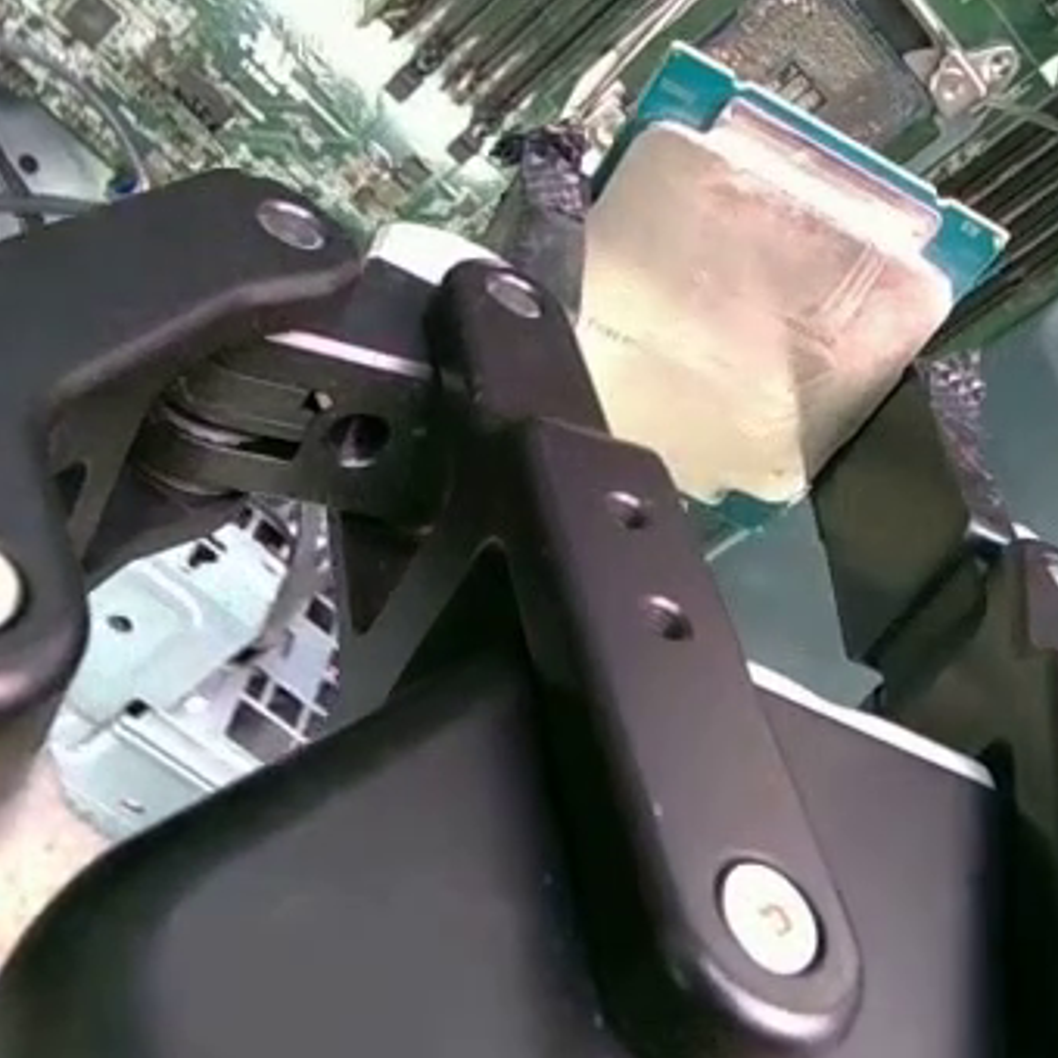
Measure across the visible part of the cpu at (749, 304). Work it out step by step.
Real size ≈ 4.2 cm
Opposite edges: (590, 208), (888, 387)
Apparent size = √((888 - 590)² + (387 - 208)²) = 348 px
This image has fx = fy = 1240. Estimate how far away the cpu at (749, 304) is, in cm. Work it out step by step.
Distance = focal length · real size / apparent size = 1240 · 4.2 / 348 = 15.0 cm
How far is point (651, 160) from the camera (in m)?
0.133
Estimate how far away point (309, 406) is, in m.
0.101
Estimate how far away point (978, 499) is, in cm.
13.0
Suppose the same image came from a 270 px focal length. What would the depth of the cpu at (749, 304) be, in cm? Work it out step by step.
Distance = focal length · real size / apparent size = 270 · 4.2 / 348 = 3.3 cm
